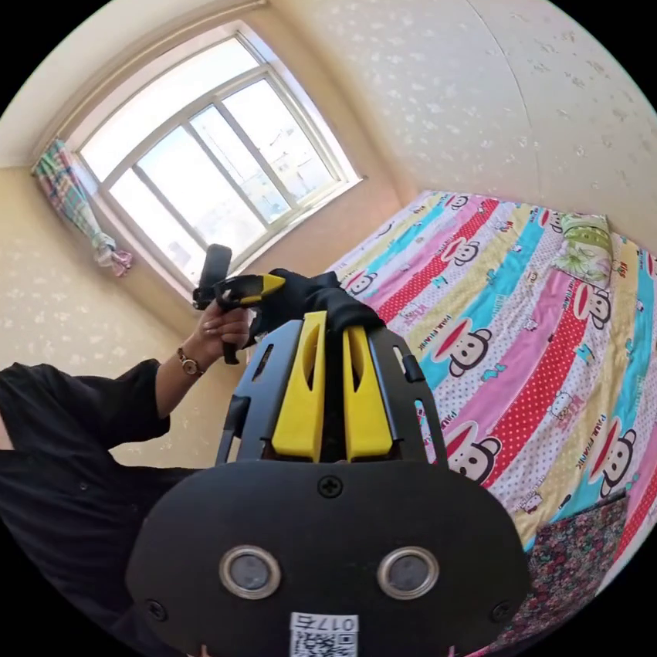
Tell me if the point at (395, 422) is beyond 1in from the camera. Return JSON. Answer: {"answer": true}
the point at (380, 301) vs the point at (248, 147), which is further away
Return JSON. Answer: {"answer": "point at (248, 147)"}
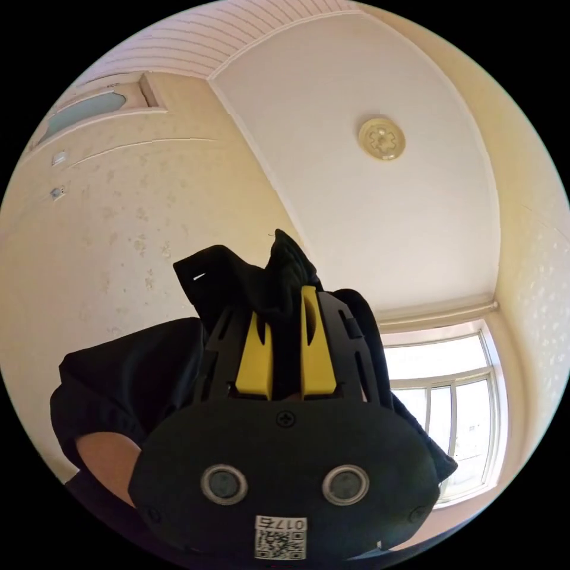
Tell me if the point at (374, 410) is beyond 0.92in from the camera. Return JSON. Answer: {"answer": true}
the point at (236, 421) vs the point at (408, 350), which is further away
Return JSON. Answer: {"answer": "point at (408, 350)"}
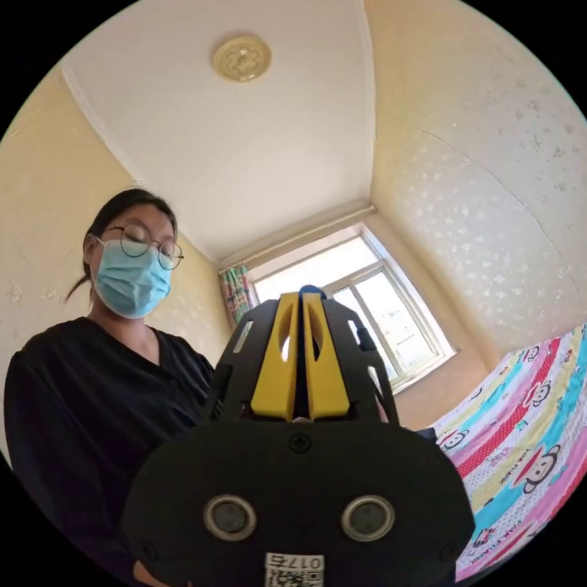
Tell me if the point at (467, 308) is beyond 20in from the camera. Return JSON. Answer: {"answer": true}
